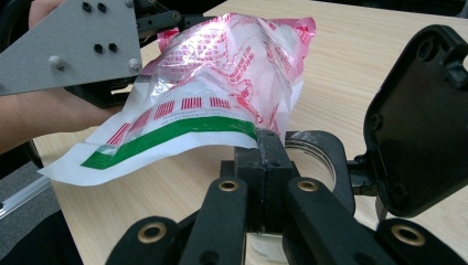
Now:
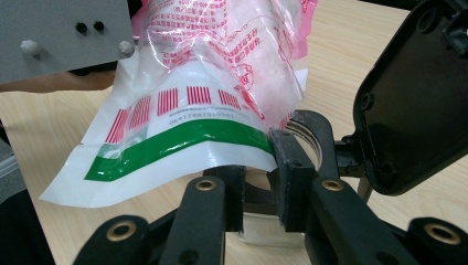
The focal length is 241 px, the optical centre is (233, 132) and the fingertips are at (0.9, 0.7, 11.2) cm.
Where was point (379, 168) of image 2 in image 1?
[391, 189]
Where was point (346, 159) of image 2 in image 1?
[359, 178]
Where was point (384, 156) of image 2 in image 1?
[396, 177]
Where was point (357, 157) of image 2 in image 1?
[370, 176]
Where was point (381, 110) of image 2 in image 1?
[391, 130]
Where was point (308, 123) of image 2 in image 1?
[321, 143]
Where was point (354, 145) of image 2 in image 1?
[367, 164]
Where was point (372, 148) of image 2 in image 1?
[384, 168]
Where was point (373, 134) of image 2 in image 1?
[384, 154]
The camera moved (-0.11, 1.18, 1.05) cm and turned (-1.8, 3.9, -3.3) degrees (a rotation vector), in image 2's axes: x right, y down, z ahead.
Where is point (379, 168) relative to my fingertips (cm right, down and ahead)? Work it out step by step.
In image 1: (391, 189)
Lens distortion: small
Without the rotation = (391, 189) rotated by (1.8, -3.9, 3.3) degrees = (364, 187)
Disparity in y = 187 - 168 = 19 px
Pixels from centre = 187 - 132 = 55 px
Depth = (focal length * move down - pixels from centre * move ahead) / disparity = (241 * 1.18 - 55 * 1.05) / 19 = (284.38 - 57.75) / 19 = 226.63 / 19 = 11.9 cm
Right of the camera = (x - centre x) * depth / focal length = (379 - 233) * 11.9 / 241 = 7.2 cm
Down from the camera = (y - centre y) * depth / focal length = (168 - 132) * 11.9 / 241 = 1.8 cm
Offset = (right, down, depth) - fingertips = (7.2, 1.8, 11.9) - (0.9, 0.7, 11.2) = (6.3, 1.1, 0.7) cm
Between the fingers? no
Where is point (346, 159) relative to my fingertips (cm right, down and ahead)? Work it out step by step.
In image 1: (359, 178)
Lens distortion: small
Without the rotation = (359, 178) rotated by (1.8, -3.9, 3.3) degrees = (336, 175)
Disparity in y = 175 - 159 = 16 px
Pixels from centre = 175 - 132 = 43 px
Depth = (focal length * move down - pixels from centre * move ahead) / disparity = (241 * 1.18 - 43 * 1.05) / 16 = (284.38 - 45.15) / 16 = 239.23 / 16 = 15.0 cm
Right of the camera = (x - centre x) * depth / focal length = (346 - 233) * 15.0 / 241 = 7.0 cm
Down from the camera = (y - centre y) * depth / focal length = (159 - 132) * 15.0 / 241 = 1.7 cm
Offset = (right, down, depth) - fingertips = (7.0, 1.7, 15.0) - (0.9, 0.7, 11.2) = (6.1, 1.0, 3.8) cm
Between the fingers? no
